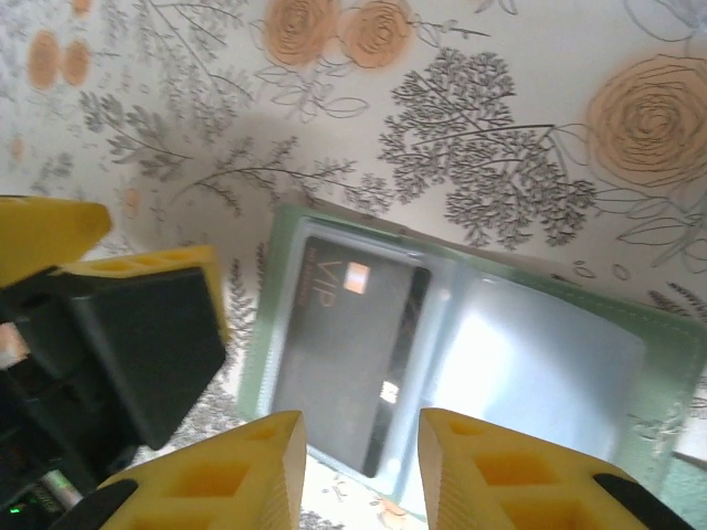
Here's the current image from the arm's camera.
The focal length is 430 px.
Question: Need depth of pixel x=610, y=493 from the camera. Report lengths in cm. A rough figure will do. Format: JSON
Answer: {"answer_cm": 6}

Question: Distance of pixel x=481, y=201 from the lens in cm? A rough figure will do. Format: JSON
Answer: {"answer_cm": 15}

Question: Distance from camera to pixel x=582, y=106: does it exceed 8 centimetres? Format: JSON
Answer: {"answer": true}

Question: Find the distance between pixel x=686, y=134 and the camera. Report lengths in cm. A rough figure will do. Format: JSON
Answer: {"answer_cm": 13}

